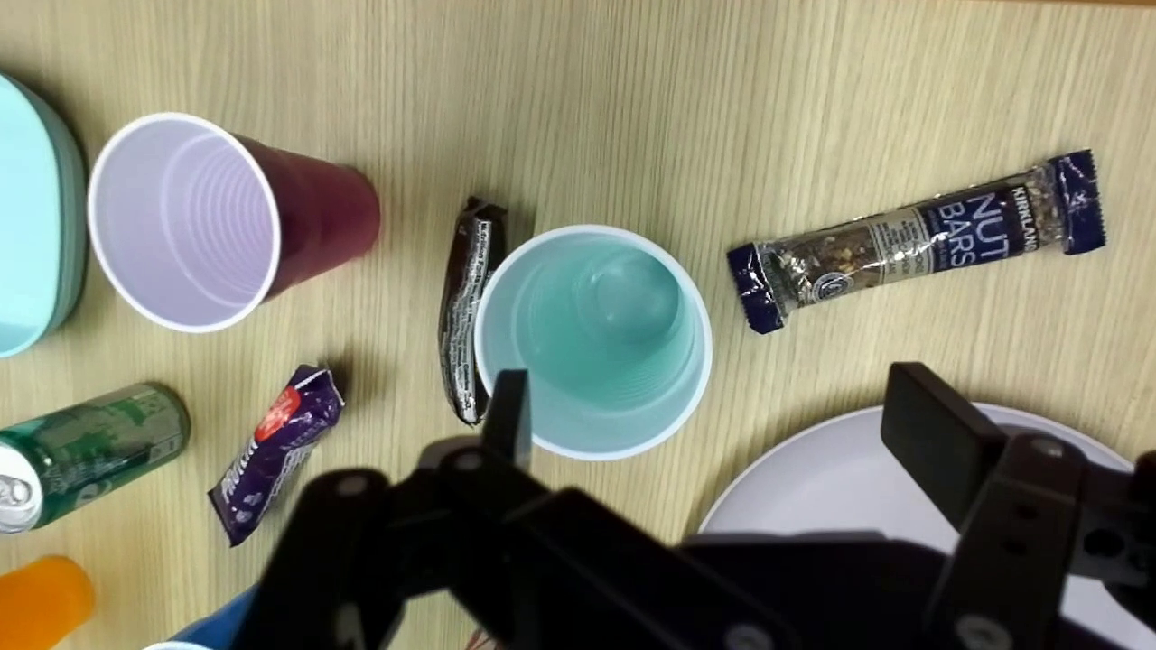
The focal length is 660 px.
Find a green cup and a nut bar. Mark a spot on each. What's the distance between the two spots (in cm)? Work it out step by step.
Green cup: at (591, 310), depth ≈ 37.0 cm
Nut bar: at (985, 224), depth ≈ 31.2 cm
Gap across the image ≈ 18.8 cm
Depth gap = 37.0 − 31.2 = 5.8 cm
Distance = √(gap across the image² + depth gap²) = √(18.8² + 5.8²) = 19.7 cm
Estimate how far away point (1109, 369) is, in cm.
33.2
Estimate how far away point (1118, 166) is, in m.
0.317
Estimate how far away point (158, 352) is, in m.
0.437
